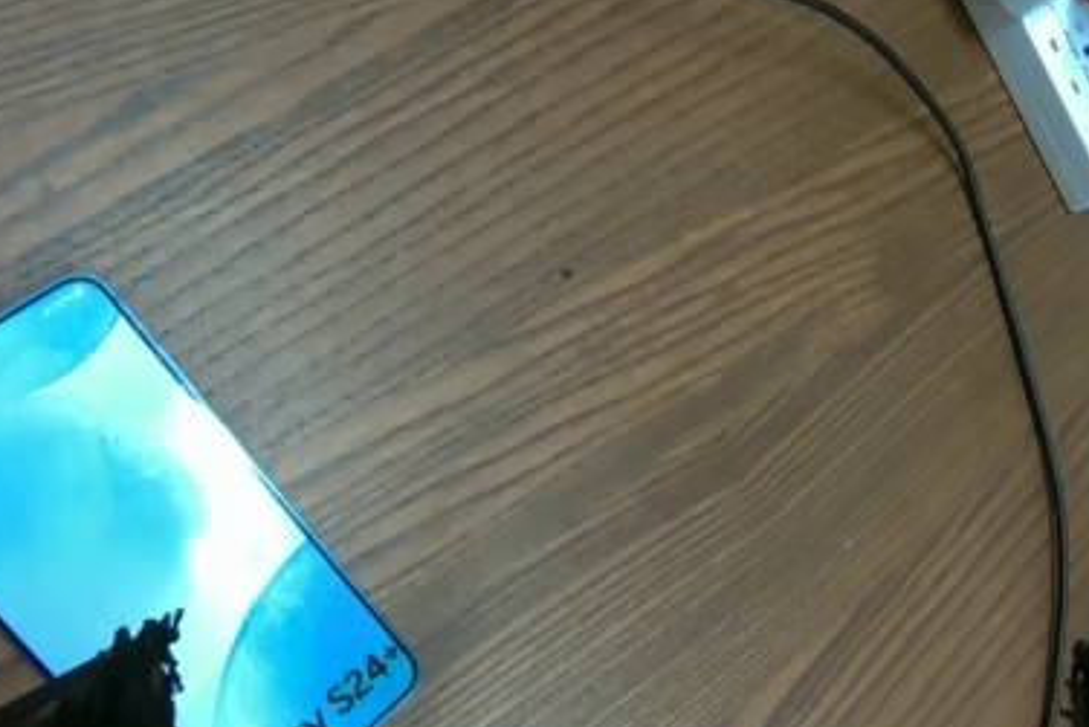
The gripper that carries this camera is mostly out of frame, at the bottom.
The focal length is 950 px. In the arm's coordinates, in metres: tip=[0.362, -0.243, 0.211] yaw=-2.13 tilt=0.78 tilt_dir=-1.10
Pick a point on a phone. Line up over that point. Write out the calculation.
Phone: pixel (44, 453)
Where the gripper would land: (307, 597)
Gap right in the picture ≈ -0.072 m
Gap up in the picture ≈ 0.039 m
Picture right, in the arm's axes = (cos(yaw), sin(yaw)) = (cos(-2.13), sin(-2.13)) = (-0.531, -0.848)
Picture up, in the arm's axes = (-sin(yaw), cos(yaw)) = (0.848, -0.531)
Move = gap right · picture right + gap up · picture up = -0.072 · (-0.531, -0.848) + 0.039 · (0.848, -0.531) = (0.071, 0.040) m
New position = tip + move = (0.362, -0.243) + (0.071, 0.040) = (0.433, -0.203) m
Distance to move = √(0.071² + 0.040²) = 0.081 m
Lined up to begin with (within 0.02 m)? 0.081 ≥ 0.02, so no
